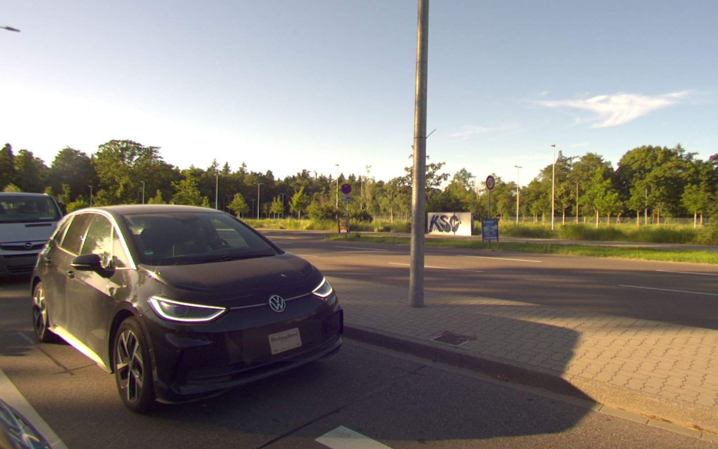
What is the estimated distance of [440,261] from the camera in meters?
13.2

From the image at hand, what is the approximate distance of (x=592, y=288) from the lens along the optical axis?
8.17 metres

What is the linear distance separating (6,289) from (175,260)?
21.4 ft

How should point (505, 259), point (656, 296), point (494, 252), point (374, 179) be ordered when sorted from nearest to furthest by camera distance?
point (656, 296) < point (505, 259) < point (494, 252) < point (374, 179)

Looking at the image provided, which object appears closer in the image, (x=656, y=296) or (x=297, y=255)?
(x=297, y=255)

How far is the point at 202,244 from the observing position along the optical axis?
545 cm

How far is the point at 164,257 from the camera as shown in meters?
5.01

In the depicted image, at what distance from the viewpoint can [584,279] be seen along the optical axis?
9541 mm

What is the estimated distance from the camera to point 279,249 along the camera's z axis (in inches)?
188

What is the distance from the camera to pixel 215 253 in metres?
5.49

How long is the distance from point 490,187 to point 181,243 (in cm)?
1543

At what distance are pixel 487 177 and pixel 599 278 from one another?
8991 millimetres

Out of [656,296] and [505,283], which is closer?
[656,296]

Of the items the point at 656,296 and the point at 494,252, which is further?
the point at 494,252

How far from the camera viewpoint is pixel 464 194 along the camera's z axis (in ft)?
162

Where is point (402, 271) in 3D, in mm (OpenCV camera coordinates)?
(1057, 1101, 10796)

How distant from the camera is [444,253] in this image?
54.8ft

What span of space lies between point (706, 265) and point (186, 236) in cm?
1460

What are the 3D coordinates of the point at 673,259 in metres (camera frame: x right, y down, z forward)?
(9.91, 1.07, 13.79)

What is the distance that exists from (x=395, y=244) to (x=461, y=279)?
38.6 feet

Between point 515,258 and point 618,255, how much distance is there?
3.76m

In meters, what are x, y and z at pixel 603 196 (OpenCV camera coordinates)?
(22.88, -2.50, 40.89)

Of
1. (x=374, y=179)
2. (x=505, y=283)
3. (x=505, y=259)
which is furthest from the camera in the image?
(x=374, y=179)
